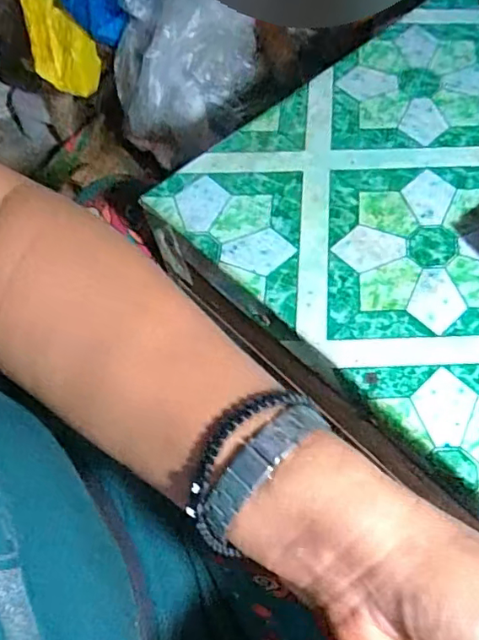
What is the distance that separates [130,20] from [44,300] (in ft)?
2.005

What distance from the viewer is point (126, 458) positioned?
0.741ft

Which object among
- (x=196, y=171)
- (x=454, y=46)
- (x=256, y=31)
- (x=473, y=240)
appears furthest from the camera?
(x=256, y=31)

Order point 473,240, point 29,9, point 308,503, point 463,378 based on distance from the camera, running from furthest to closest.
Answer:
point 29,9 > point 473,240 > point 463,378 > point 308,503

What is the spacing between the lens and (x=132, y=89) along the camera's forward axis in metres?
0.735

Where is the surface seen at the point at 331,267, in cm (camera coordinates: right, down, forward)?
(7.2, -3.6, 40.3)

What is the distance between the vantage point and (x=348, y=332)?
1.228 feet

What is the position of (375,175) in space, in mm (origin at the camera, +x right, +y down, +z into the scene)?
(113, -113, 443)

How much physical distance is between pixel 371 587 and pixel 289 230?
1.011ft

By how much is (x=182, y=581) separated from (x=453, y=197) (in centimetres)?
35.1

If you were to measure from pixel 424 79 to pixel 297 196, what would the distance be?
0.556 ft

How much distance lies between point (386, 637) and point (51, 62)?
2.912 feet

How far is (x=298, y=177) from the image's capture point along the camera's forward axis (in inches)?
17.64

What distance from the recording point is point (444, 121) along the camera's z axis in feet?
1.524

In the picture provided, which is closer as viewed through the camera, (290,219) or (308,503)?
(308,503)

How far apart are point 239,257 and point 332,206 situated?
8.6 cm

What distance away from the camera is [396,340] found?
0.367 metres

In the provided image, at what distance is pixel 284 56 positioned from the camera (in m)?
0.733

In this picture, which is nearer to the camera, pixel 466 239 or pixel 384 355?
pixel 384 355

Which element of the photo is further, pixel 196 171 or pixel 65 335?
pixel 196 171

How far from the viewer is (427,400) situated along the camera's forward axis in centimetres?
34.2

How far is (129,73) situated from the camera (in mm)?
741

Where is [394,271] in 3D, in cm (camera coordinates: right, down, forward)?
(11.8, -3.3, 39.6)
